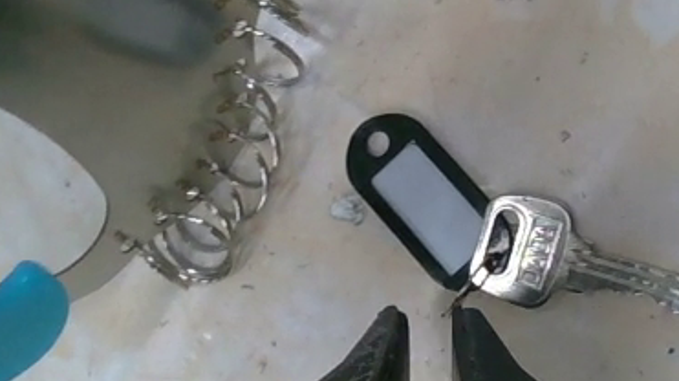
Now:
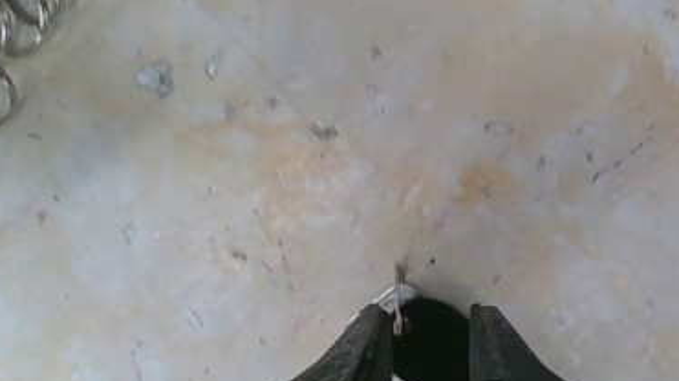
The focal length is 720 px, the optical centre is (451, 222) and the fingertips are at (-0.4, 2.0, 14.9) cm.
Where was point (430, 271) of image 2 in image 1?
[671, 363]
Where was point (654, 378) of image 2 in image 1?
out of view
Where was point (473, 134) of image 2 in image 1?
out of view
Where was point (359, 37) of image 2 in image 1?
[544, 123]
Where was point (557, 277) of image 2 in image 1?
out of view
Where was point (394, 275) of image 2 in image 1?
[631, 373]
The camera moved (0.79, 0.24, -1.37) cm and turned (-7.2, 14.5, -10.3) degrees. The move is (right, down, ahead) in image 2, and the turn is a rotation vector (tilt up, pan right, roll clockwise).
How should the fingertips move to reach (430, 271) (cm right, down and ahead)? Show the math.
Match in image 1: (671, 363)
Lens distortion: small
Without the rotation = (671, 363) rotated by (7.2, -14.5, 10.3) degrees = (462, 286)
Parallax in x = 462 - 430 = 32 px
Pixels from centre = 462 - 451 = 11 px
Depth = (focal length × move right - pixels from centre × move ahead) / parallax = (720 × 0.79 - 11 × (-1.37)) / 32 = (568.8 - (-15.07)) / 32 = 583.87 / 32 = 18.2 cm
Right of the camera = (x - centre x) × depth / focal length = (430 - 451) × 18.2 / 720 = -0.5 cm
Down from the camera = (y - centre y) × depth / focal length = (271 - 222) × 18.2 / 720 = 1.2 cm
Offset = (right, down, depth) - fingertips = (-0.5, 1.2, 18.2) - (-0.4, 2.0, 14.9) = (-0.1, -0.8, 3.3) cm
Would closing now pinch that exact spot? no
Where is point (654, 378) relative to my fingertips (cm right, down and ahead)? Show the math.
Match in image 1: out of view, so can't triangulate
Depth by eye ≈ 18.2 cm
Right of the camera = (x - centre x) × depth / focal length = (654 - 451) × 18.2 / 720 = 5.1 cm
Down from the camera = (y - centre y) × depth / focal length = (378 - 222) × 18.2 / 720 = 3.9 cm
Offset = (right, down, depth) - fingertips = (5.1, 3.9, 18.2) - (-0.4, 2.0, 14.9) = (5.5, 1.9, 3.3) cm
Would closing now pinch that exact spot? no
